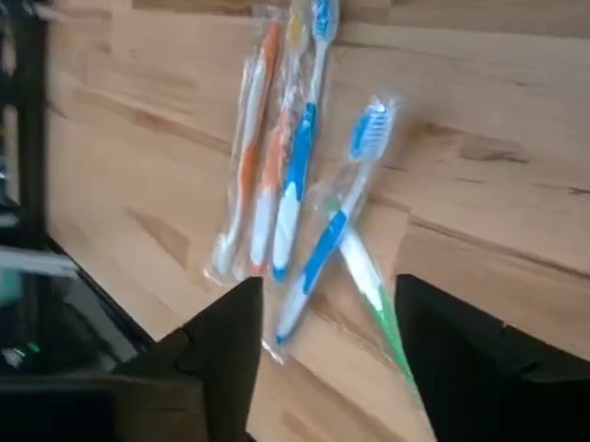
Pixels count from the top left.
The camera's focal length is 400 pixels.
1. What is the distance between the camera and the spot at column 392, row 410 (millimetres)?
It's about 234 millimetres away.
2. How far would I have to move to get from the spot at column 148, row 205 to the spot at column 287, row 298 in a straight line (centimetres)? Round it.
About 19 centimetres, straight-line.
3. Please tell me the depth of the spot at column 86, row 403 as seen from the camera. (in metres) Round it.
Its depth is about 0.04 metres.
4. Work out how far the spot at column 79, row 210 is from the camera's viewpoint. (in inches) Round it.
Looks like 20 inches.
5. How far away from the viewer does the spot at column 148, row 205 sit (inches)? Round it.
It's roughly 16 inches from the lens.
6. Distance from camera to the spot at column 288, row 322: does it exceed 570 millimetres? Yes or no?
No.
